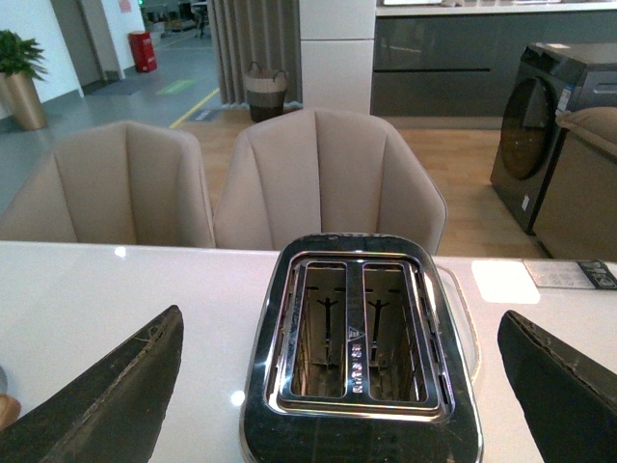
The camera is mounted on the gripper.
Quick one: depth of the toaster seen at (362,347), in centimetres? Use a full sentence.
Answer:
By my estimate, the toaster seen at (362,347) is 28.0 cm from the camera.
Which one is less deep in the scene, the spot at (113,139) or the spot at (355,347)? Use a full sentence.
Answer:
In the depth comparison of the spot at (113,139) and the spot at (355,347), the closer one is the spot at (355,347).
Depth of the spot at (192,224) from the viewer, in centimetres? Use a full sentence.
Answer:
Measured from the camera, the spot at (192,224) is 76.7 cm away.
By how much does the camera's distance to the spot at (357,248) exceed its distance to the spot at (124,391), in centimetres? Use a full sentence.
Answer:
How much farther the spot at (357,248) is than the spot at (124,391) from the camera: 30.8 cm.
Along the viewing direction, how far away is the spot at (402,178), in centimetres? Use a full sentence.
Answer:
Relative to the camera, the spot at (402,178) sits at a depth of 85.2 cm.
